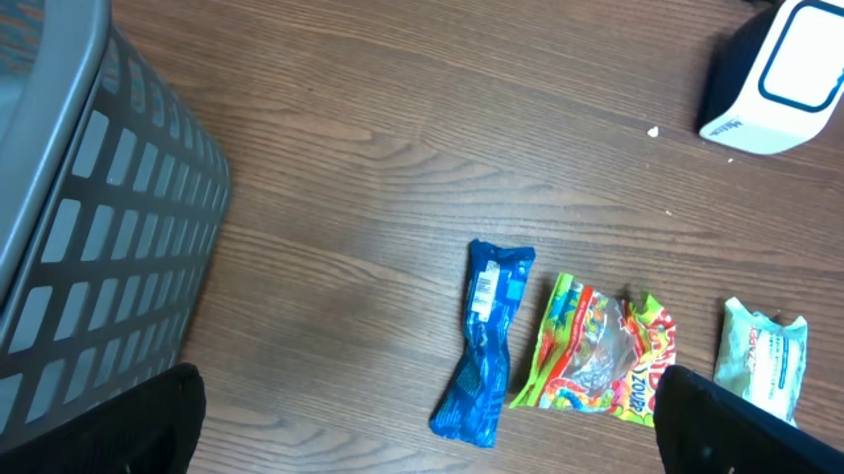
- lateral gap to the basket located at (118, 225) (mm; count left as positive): 157
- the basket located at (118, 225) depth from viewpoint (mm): 218
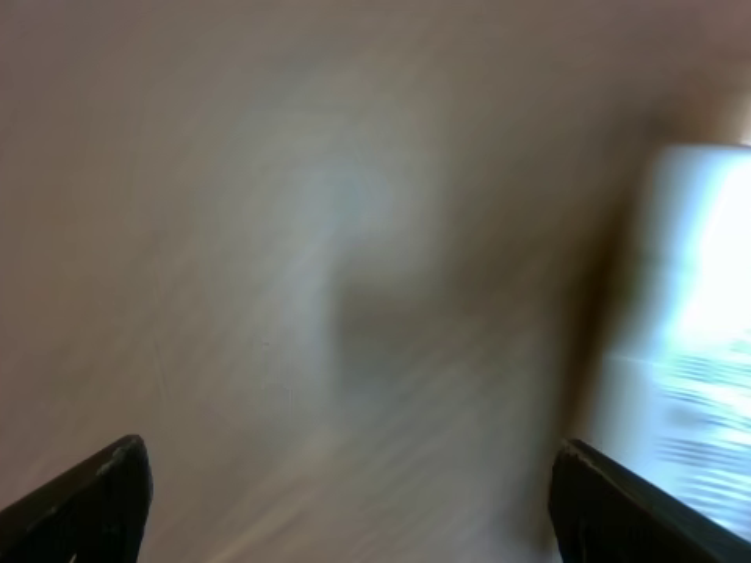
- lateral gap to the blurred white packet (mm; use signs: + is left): -121
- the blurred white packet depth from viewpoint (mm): 160
